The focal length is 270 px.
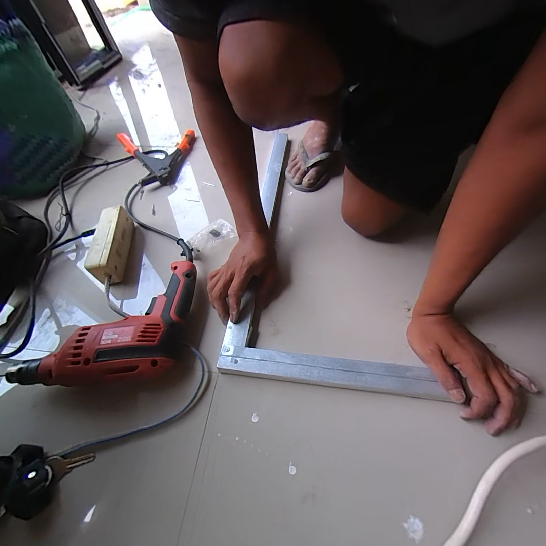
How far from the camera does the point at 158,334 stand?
1.201 feet

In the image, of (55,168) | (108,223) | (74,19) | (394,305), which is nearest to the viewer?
(394,305)

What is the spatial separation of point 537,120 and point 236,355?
0.40 m

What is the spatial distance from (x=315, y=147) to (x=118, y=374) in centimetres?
59.2

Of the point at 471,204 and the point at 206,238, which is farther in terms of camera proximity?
the point at 206,238

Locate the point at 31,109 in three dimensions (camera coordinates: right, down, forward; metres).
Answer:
(-0.587, -0.397, 0.651)

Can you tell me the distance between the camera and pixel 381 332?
0.42 metres

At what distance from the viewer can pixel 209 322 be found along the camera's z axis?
436 millimetres

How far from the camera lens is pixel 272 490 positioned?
31.2 centimetres

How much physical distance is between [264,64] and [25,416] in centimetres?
64.4

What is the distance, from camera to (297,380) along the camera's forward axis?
359 mm

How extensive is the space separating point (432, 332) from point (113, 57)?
1791 mm

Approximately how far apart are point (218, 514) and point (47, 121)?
2.981 ft

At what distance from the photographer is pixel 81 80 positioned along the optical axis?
112.6 cm

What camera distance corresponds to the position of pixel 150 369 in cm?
34.8

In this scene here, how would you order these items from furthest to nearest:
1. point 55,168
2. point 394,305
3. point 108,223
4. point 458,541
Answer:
point 55,168 → point 108,223 → point 394,305 → point 458,541

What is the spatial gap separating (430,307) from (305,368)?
0.19m

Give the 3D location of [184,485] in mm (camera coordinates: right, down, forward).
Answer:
(-103, 247, 311)

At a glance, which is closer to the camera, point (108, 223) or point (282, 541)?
point (282, 541)

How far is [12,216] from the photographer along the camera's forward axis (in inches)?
21.07

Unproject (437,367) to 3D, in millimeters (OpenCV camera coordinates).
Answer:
(204, 118, 333)

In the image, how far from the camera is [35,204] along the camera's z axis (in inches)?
23.75

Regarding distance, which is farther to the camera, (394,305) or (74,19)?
(74,19)
